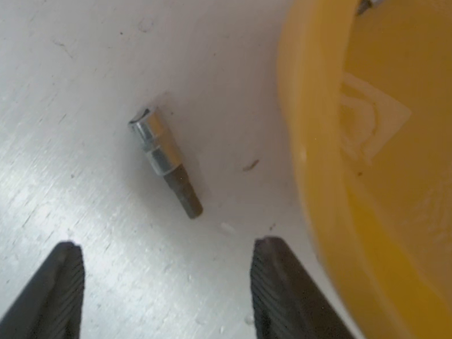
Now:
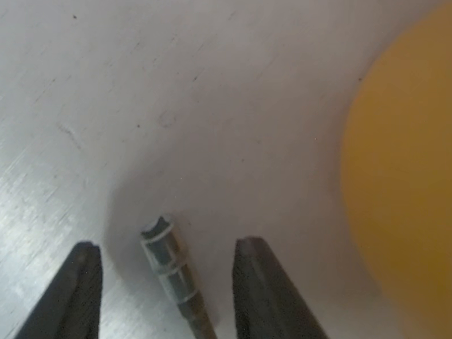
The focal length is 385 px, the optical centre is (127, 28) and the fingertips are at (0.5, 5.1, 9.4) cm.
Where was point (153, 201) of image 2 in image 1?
[139, 97]
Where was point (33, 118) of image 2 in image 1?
[30, 35]
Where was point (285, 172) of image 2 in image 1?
[252, 61]
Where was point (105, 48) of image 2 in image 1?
out of view
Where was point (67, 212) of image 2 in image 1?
[66, 113]
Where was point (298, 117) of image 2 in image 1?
[260, 11]
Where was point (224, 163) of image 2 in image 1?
[198, 58]
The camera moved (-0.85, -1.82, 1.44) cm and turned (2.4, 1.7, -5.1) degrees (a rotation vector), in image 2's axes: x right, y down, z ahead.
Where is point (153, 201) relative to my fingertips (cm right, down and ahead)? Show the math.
Same point in image 1: (139, 97)
Lens distortion: small
With the camera's turn undone = (139, 97) rotated by (-2.4, -1.7, 5.1) degrees = (121, 114)
Shift in y = 114 - 201 = -87 px
Pixels from centre = 114 - 28 = 86 px
Depth = (focal length · move down - pixels from centre · move ahead) / shift = (385 · (-1.82) - 86 · 1.44) / (-87) = (-700.7 - 123.84) / (-87) = -824.54 / (-87) = 9.5 cm
Right of the camera ≈ 0.6 cm
Down from the camera ≈ 4.0 cm
From the fingertips = (right, down, depth) - fingertips = (0.6, 4.0, 9.5) - (0.5, 5.1, 9.4) = (0.1, -1.1, 0.1) cm
Would closing now pinch that exact spot? maybe
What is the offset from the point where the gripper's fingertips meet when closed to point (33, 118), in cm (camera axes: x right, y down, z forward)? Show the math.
Same point in image 1: (30, 35)
Lens distortion: small
With the camera's turn undone = (30, 35) rotated by (-2.4, -1.7, 5.1) degrees = (17, 42)
Shift in y = 42 - 118 = -76 px
Pixels from centre = 42 - 28 = 14 px
Depth = (focal length · move down - pixels from centre · move ahead) / shift = (385 · (-1.82) - 14 · 1.44) / (-76) = (-700.7 - 20.16) / (-76) = -720.86 / (-76) = 9.5 cm
Right of the camera = (x - centre x) · depth / focal length = (33 - 127) · 9.5 / 385 = -2.3 cm
Down from the camera = (y - centre y) · depth / focal length = (118 - 28) · 9.5 / 385 = 2.2 cm
From the fingertips = (right, down, depth) - fingertips = (-2.3, 2.2, 9.5) - (0.5, 5.1, 9.4) = (-2.8, -2.9, 0.1) cm
Would closing now pinch that exact spot? no
